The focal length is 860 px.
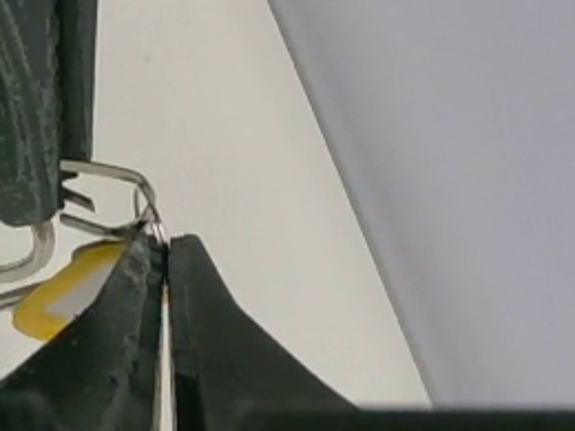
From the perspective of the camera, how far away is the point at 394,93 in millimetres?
748

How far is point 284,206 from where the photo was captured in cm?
68.8

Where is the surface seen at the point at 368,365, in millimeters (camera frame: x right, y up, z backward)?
(60, -115, -687)

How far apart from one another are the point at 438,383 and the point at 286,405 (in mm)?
687

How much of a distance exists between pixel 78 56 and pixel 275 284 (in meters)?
0.524

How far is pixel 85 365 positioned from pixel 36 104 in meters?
0.045

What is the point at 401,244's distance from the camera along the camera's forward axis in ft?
2.492

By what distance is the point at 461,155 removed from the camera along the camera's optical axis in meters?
0.718

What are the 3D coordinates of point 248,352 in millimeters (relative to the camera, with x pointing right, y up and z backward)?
(-4, -15, -93)

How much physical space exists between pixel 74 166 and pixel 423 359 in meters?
0.628

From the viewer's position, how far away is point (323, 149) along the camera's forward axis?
75.9cm

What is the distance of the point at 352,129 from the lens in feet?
2.549

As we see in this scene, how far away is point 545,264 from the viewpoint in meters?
0.687

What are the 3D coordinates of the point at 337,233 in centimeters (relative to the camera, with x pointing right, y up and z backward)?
(3.9, -1.4, -72.4)

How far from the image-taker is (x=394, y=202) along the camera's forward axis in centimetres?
75.9

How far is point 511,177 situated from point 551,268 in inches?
2.92

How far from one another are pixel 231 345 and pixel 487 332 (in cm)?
65.1

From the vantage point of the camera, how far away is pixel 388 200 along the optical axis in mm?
764
